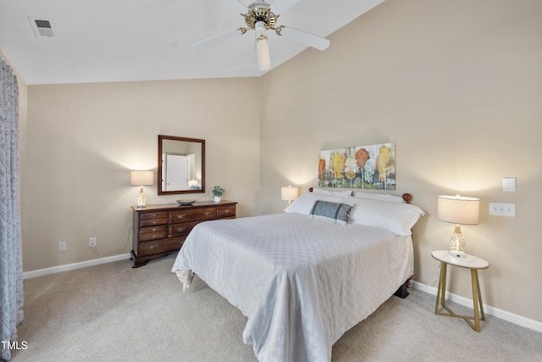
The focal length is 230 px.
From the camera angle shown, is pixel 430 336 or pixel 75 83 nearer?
pixel 430 336

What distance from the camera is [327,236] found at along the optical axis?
6.71 ft

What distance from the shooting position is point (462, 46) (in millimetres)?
2289

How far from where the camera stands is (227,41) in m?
3.07

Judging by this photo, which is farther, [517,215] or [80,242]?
[80,242]

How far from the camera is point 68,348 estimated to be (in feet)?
5.55

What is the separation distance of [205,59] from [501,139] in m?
3.58

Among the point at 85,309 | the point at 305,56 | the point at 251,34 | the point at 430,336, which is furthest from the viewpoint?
the point at 305,56

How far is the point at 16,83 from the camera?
1907 mm

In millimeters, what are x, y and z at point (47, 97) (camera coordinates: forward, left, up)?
(2924, 2843, 1064)

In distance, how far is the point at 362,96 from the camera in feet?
10.3

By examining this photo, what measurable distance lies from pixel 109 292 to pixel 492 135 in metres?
4.15

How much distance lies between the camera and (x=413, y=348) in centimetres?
170

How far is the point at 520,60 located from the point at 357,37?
180cm

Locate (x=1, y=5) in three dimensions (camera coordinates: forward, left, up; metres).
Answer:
(1.54, 1.80, 1.17)

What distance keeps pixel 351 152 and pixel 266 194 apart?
6.87ft

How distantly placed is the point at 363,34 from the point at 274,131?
214 centimetres

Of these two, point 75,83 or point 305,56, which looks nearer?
point 75,83

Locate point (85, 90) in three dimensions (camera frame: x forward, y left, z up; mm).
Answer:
(3154, 2534, 1241)

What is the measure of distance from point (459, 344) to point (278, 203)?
3126 mm

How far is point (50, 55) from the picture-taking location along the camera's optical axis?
2.26 meters

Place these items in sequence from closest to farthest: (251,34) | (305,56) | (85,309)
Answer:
(85,309)
(251,34)
(305,56)

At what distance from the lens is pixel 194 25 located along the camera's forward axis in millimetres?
2424
